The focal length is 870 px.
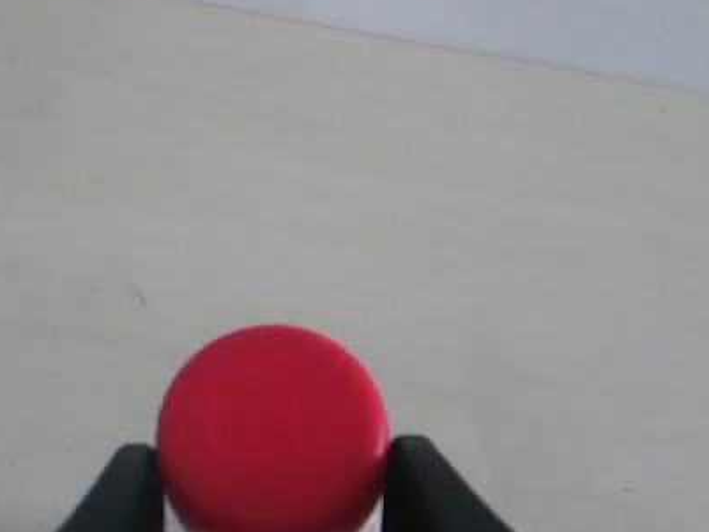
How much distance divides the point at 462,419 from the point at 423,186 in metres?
0.14

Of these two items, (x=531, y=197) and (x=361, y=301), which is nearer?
(x=361, y=301)

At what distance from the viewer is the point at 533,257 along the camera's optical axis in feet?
1.58

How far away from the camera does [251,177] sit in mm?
453

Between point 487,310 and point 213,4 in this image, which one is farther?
point 213,4

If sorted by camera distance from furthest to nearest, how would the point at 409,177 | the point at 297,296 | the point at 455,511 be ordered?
1. the point at 409,177
2. the point at 297,296
3. the point at 455,511

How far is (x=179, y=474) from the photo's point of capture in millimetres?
107

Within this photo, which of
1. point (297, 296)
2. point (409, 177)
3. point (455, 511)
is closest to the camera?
point (455, 511)

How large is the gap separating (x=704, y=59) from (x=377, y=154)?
22.6 centimetres

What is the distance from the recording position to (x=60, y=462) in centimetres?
33.0

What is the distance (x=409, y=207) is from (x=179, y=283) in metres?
0.14

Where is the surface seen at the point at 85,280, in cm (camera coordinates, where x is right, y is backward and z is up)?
(-12.1, -38.4, -0.6)

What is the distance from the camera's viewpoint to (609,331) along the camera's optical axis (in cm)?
46.2

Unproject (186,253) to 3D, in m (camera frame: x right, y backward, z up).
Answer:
(-0.080, -0.410, 0.006)

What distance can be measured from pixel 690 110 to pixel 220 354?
0.56 m

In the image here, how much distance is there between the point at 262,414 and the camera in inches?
4.34

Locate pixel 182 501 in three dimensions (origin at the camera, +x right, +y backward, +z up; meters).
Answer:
(-0.021, -0.107, -0.029)

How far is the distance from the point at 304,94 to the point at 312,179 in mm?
67

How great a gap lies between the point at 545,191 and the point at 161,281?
0.779ft

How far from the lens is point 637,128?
1.900 ft

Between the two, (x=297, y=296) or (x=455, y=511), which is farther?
(x=297, y=296)

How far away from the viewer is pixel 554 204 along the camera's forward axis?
1.678 ft

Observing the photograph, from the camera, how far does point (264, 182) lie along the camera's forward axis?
45.3 cm
